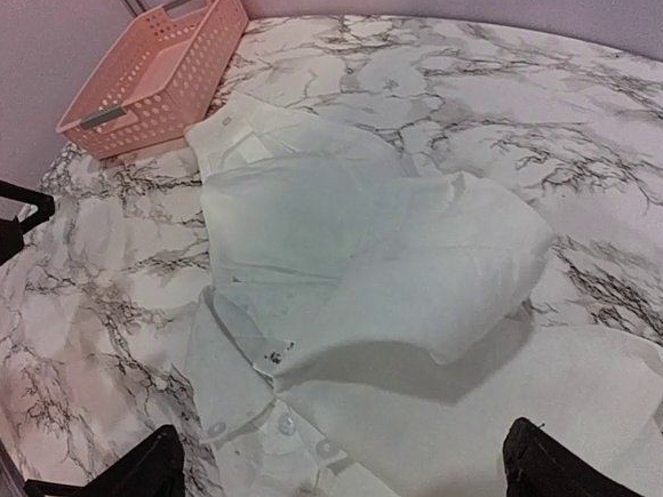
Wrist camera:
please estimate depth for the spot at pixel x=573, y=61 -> The spot at pixel x=573, y=61 sits about 328 mm away.
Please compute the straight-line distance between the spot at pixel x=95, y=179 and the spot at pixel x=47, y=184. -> 154 mm or so.
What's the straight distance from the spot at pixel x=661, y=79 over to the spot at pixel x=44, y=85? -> Best guess: 902 mm.
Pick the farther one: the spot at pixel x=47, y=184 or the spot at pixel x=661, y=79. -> The spot at pixel x=47, y=184 is further.
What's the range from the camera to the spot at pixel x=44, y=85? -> I'd estimate 520 mm.
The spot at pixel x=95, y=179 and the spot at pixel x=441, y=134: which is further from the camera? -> The spot at pixel x=95, y=179 lies farther out.
